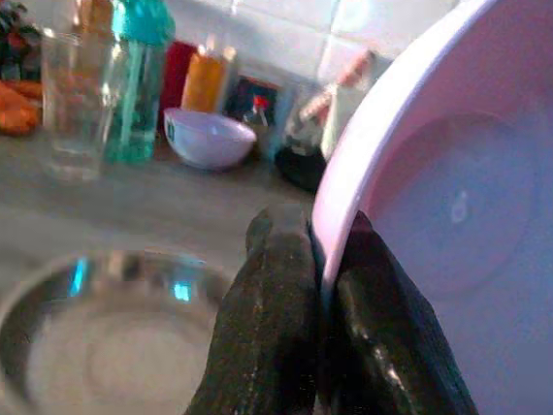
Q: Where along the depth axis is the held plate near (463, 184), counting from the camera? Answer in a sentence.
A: The distance between the lens and the held plate near (463, 184) is 131 mm.
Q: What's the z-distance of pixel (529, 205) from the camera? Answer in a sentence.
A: In this image, the depth of pixel (529, 205) is roughly 140 mm.
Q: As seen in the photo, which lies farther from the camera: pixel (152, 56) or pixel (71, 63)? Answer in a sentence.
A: Of the two, pixel (152, 56) and pixel (71, 63), the farther is pixel (152, 56).
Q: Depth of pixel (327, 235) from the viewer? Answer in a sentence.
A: In this image, the depth of pixel (327, 235) is roughly 71 mm.
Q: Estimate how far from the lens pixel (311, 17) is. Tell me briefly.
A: Pixel (311, 17) has a depth from the camera of 688 mm.
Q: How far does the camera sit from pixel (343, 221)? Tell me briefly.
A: The picture puts pixel (343, 221) at a depth of 67 mm.
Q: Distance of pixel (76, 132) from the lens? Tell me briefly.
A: Looking through the camera, pixel (76, 132) is about 412 mm away.
